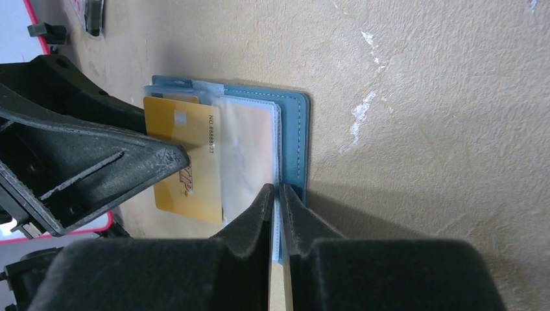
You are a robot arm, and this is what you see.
* **closest to lens, pixel 141,78 or pixel 376,113:** Pixel 376,113
* **pixel 147,124 camera depth:** 18 cm
* **measured distance pixel 368,210 to pixel 376,113:** 4 cm
* **line length pixel 23,216 to pixel 97,113:** 7 cm
* **spatial distance pixel 262,210 to pixel 141,78:** 22 cm
* **pixel 262,210 z distance from camera:** 10 cm
